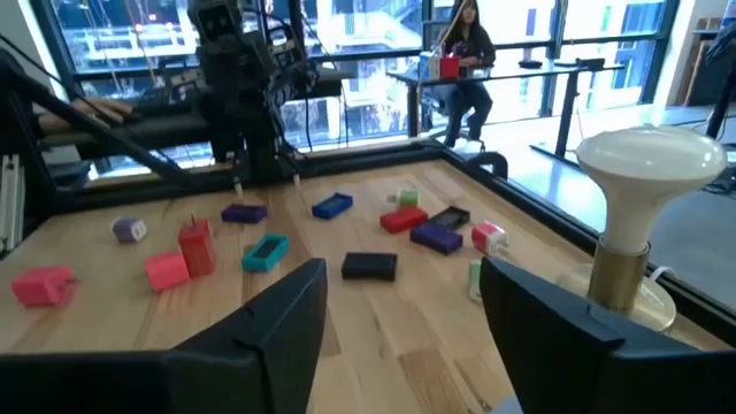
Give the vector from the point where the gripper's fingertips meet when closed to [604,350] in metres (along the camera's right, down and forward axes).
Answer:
(0.026, 0.004, -0.050)

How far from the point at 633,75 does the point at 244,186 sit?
505.6cm

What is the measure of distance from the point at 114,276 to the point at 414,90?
8.270 feet

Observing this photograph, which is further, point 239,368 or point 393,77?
point 393,77

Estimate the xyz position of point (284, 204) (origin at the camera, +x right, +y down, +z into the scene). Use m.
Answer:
(-0.153, -0.004, 0.627)

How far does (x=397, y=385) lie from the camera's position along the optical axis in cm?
29.8

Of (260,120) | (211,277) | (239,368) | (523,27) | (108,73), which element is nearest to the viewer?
(239,368)

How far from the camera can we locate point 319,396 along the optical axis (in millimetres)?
293

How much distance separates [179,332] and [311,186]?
14.66 inches

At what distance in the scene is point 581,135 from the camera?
11.642 feet

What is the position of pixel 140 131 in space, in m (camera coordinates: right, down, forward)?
(-0.592, -0.188, 0.929)

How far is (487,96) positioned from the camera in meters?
3.316

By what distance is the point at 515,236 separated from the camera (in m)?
0.502

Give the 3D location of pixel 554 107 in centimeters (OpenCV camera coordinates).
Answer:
(198.9, -109.8, 411.1)

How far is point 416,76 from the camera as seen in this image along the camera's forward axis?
8.611 feet

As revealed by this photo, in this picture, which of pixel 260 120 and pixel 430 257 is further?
pixel 260 120

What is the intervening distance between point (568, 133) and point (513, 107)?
0.802 m

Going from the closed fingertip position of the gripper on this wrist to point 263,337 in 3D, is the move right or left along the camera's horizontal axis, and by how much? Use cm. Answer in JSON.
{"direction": "left", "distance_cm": 2.9}

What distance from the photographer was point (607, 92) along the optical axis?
4266mm

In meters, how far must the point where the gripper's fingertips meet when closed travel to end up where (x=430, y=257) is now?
0.363

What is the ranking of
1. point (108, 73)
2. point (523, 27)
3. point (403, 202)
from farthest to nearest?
point (523, 27) > point (108, 73) > point (403, 202)

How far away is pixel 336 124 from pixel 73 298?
3.123m

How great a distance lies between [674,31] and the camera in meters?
4.178

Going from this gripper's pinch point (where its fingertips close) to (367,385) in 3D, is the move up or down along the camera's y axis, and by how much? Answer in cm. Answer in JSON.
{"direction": "down", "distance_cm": 12.7}

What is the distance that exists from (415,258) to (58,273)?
1.338ft

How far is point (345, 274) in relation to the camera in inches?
16.86
